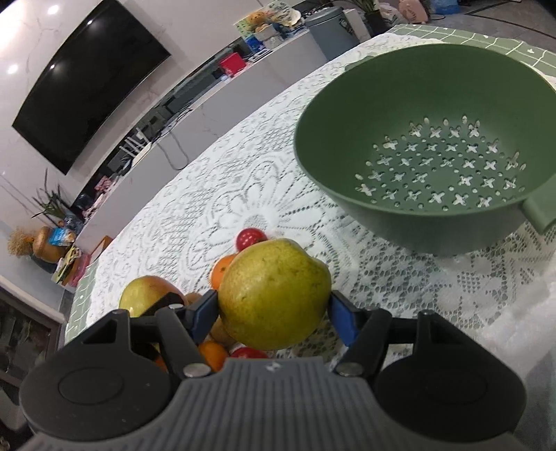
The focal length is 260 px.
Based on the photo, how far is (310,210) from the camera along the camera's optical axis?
24.9 cm

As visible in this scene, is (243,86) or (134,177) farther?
(134,177)

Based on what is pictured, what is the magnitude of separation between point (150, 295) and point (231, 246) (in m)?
0.119

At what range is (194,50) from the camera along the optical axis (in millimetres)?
1397

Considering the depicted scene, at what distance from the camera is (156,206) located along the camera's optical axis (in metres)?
0.511

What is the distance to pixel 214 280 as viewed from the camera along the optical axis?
0.702ft

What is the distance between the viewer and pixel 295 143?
17.1 cm

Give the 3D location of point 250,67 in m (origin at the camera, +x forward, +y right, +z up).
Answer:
(1.375, -0.147, 1.029)

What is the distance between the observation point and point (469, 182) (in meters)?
0.165

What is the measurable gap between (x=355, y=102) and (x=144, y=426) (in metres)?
0.253

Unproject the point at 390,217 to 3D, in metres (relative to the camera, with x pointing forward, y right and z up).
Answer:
(0.105, 0.050, 0.007)

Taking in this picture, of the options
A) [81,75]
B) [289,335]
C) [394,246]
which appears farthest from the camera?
[81,75]

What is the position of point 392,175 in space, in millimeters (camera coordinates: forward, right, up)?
(213, 106, 53)

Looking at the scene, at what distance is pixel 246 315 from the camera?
0.384 feet

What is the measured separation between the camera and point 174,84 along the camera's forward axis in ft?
4.964

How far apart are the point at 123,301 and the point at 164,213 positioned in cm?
31.1

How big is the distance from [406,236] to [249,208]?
0.695 ft

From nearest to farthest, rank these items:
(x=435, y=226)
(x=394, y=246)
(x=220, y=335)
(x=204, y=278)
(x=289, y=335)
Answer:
(x=435, y=226), (x=289, y=335), (x=394, y=246), (x=220, y=335), (x=204, y=278)

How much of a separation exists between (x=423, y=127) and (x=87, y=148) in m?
2.139

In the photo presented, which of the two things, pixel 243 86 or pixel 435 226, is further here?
pixel 243 86

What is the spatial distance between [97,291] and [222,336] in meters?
0.453

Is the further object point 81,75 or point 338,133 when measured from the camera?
point 81,75

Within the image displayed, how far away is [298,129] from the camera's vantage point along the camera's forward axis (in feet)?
0.594
